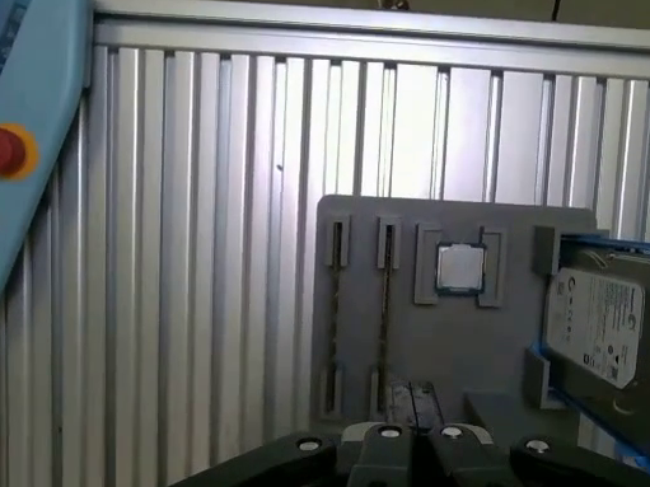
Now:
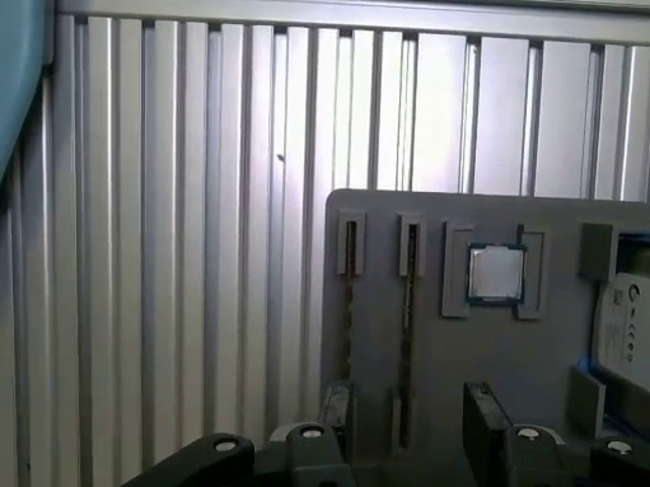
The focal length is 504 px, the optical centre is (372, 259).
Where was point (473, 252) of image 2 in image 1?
[441, 249]
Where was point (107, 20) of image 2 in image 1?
[135, 51]
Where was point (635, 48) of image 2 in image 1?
[581, 78]
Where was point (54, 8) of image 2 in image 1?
[92, 41]
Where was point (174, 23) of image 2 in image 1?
[191, 53]
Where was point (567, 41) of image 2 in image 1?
[524, 71]
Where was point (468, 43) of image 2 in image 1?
[439, 72]
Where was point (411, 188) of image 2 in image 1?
[390, 194]
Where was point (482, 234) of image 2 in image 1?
[449, 234]
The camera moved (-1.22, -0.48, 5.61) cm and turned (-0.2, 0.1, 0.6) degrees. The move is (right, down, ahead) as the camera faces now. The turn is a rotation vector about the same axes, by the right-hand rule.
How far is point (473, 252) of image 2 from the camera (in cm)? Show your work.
Same point in image 1: (441, 249)
Lens distortion: small
Without the rotation = (441, 249) rotated by (0.2, -0.1, -0.6) degrees = (440, 247)
Parallax in x = 440 - 473 = -33 px
Pixels from centre = 440 - 372 = 68 px
Depth = (focal length * move right - pixels from centre * move ahead) / parallax = (504 * (-1.22) - 68 * 5.61) / (-33) = (-614.88 - 381.48) / (-33) = -996.36 / (-33) = 30.2 cm
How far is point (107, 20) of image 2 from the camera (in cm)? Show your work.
Same point in image 1: (135, 51)
Lens distortion: small
Without the rotation = (135, 51) rotated by (0.2, -0.1, -0.6) degrees = (131, 51)
Parallax in y = 51 - 20 = 31 px
Pixels from centre = 51 - 259 = -208 px
Depth = (focal length * move down - pixels from centre * move ahead) / parallax = (504 * (-0.48) - (-208) * 5.61) / 31 = (-241.92 - (-1166.88)) / 31 = 924.96 / 31 = 29.8 cm
